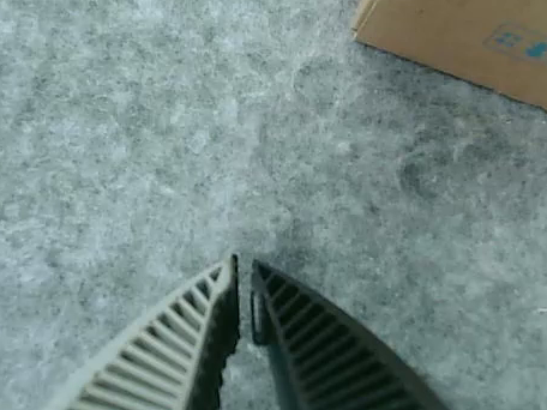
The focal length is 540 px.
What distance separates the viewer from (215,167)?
0.146 m

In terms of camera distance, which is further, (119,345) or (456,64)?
(456,64)

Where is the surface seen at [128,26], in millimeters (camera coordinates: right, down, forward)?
(-40, -49, 153)

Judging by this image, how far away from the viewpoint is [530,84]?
143 millimetres

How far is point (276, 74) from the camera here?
0.503 ft

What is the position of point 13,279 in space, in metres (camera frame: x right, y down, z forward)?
(-0.064, 0.018, 0.136)

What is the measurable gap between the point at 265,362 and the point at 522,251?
0.257 ft

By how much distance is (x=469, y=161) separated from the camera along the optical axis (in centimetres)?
15.3

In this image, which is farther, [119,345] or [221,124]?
[221,124]

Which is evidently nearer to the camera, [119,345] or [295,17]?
[119,345]

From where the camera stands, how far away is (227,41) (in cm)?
15.4

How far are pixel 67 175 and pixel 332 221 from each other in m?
0.070

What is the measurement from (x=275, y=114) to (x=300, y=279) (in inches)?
1.83

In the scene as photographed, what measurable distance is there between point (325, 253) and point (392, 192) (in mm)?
26

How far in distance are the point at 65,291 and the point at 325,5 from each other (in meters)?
0.107

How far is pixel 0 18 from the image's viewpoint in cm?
15.1

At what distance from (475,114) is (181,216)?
0.089 m

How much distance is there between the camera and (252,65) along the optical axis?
0.503 feet

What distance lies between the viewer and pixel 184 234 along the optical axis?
142 millimetres

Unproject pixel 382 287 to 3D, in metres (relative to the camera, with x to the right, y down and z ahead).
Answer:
(0.029, 0.022, 0.144)

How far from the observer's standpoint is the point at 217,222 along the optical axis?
14.4cm
